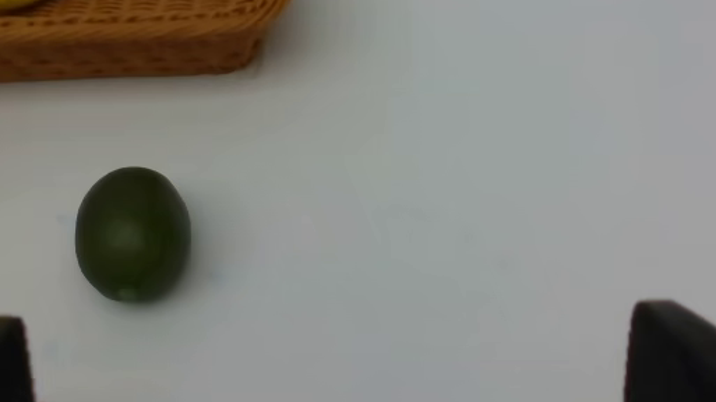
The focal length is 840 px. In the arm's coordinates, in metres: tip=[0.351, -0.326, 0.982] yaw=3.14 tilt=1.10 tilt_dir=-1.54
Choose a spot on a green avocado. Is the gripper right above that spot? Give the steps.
Green avocado: pixel (134, 231)
Going straight down, the gripper lands: below the picture
Offset right in the picture ≈ -0.099 m
Offset up in the picture ≈ 0.177 m
Picture right, in the arm's axes = (cos(yaw), sin(yaw)) = (cos(3.14), sin(3.14)) = (-1.000, 0.002)
Picture up, in the arm's axes = (-sin(yaw), cos(yaw)) = (-0.002, -1.000)
Move = offset right × picture right + offset up × picture up = -0.099 × (-1.000, 0.002) + 0.177 × (-0.002, -1.000) = (0.099, -0.177) m
Goal = tip + move = (0.351, -0.326) + (0.099, -0.177) = (0.450, -0.503) m
Distance to move = √(0.099² + (-0.177)²) = 0.203 m
Lined up (within 0.02 m)? 0.203 ≥ 0.02, so no
